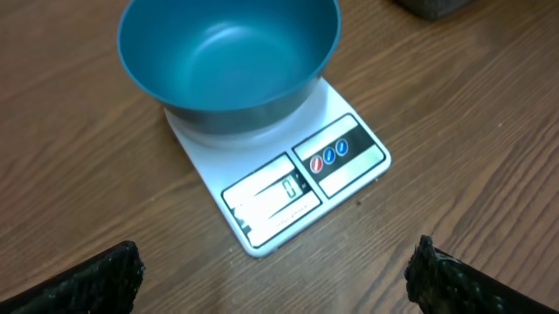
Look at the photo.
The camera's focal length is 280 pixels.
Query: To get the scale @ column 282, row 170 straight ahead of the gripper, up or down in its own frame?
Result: Down
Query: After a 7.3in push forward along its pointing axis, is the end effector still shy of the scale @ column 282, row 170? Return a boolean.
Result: False
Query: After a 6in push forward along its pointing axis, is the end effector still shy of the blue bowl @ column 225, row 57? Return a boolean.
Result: True
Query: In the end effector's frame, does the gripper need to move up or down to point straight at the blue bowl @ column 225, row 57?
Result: Up
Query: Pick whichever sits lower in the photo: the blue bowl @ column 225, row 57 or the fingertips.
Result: The fingertips
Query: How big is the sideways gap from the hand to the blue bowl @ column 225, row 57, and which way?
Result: 5.4cm to the left
